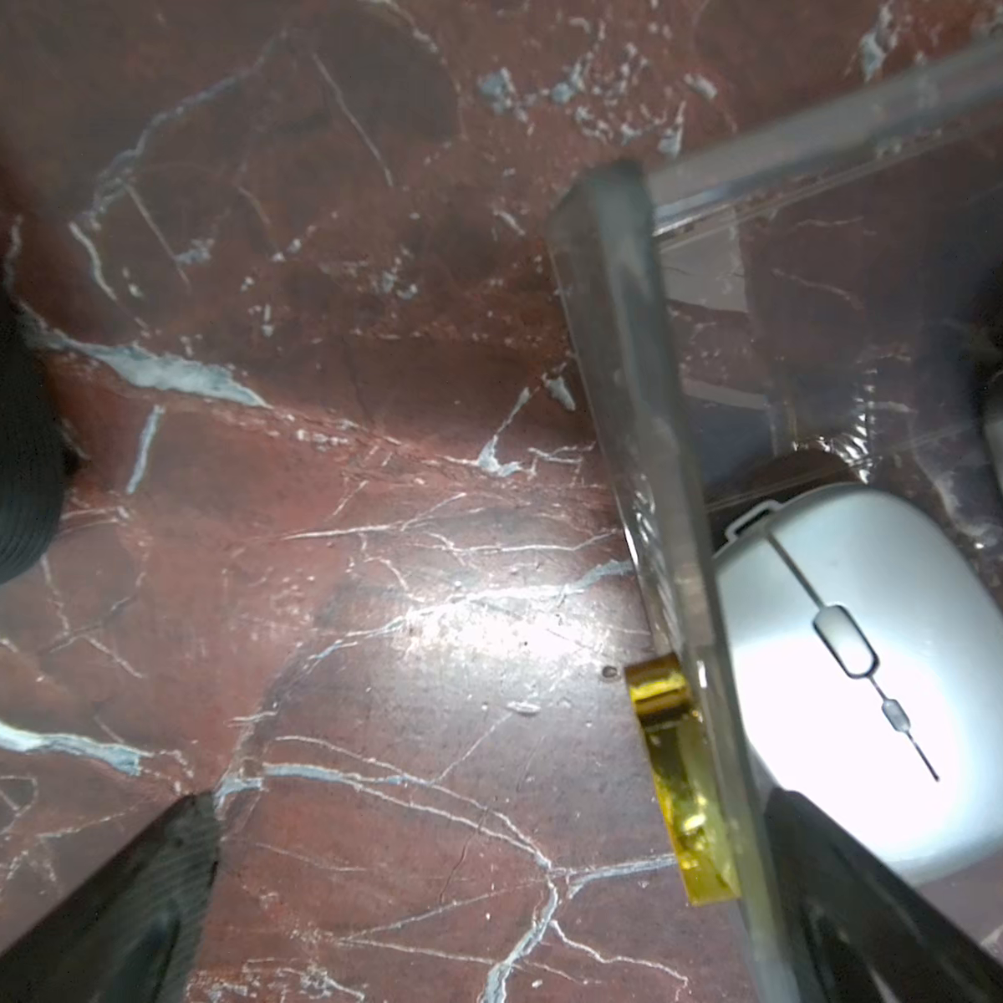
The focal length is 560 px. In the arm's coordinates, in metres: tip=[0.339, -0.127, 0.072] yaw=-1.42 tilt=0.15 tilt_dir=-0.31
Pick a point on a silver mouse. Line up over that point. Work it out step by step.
Silver mouse: pixel (897, 705)
Where the gripper would land: (472, 629)
Gap right in the image ≈ 0.084 m
Gap up in the image ≈ 0.004 m
Image right, in the arm's axes = (cos(yaw), sin(yaw)) = (cos(-1.42), sin(-1.42)) = (0.150, -0.989)
Image up, in the arm's axes = (-sin(yaw), cos(yaw)) = (0.989, 0.150)
Move = gap right × image right + gap up × image up = 0.084 × (0.150, -0.989) + 0.004 × (0.989, 0.150) = (0.017, -0.082) m
Target = tip + move = (0.339, -0.127) + (0.017, -0.082) = (0.356, -0.209) m
Distance to move = √(0.017² + (-0.082)²) = 0.084 m
Lined up before moving (within 0.02 m)? 0.084 ≥ 0.02, so no
